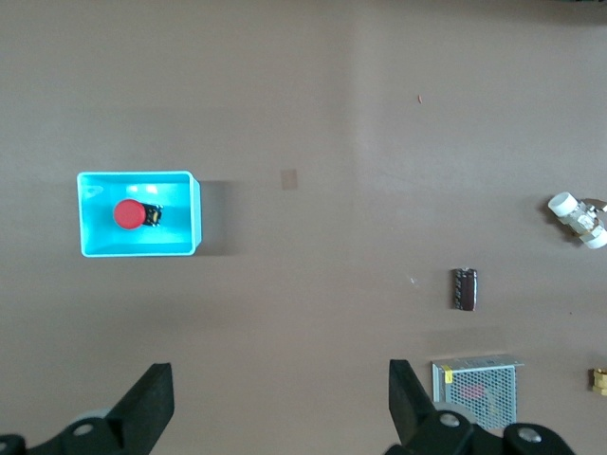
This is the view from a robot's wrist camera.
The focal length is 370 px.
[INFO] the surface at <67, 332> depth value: 21.3 in
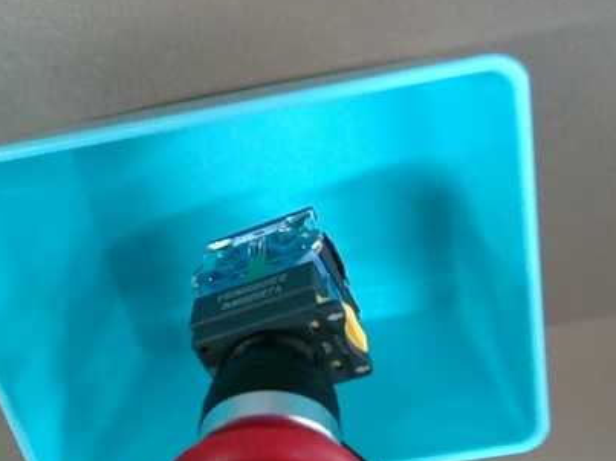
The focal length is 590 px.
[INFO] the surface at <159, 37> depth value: 7.4 in
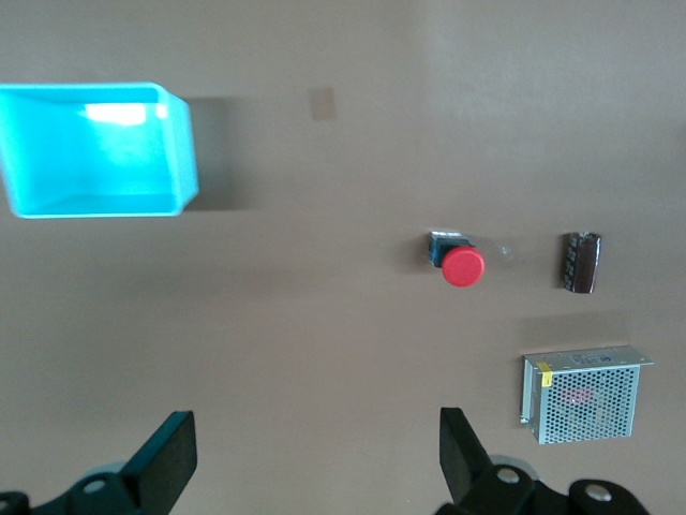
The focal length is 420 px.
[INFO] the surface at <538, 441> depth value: 19.1 in
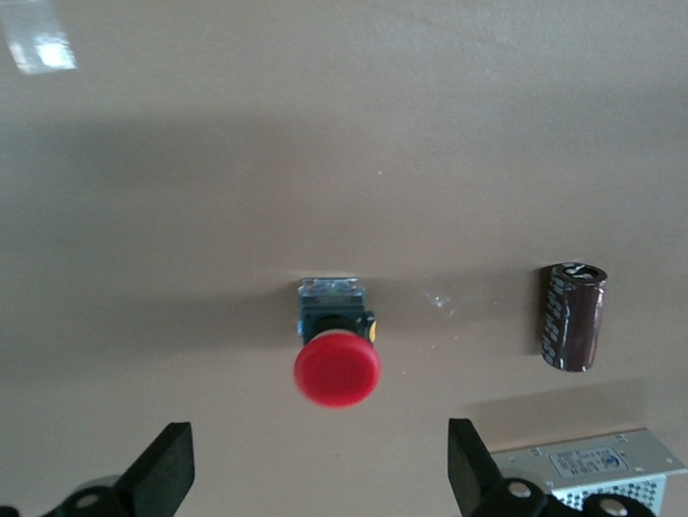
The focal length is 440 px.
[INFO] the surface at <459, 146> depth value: 9.1 in
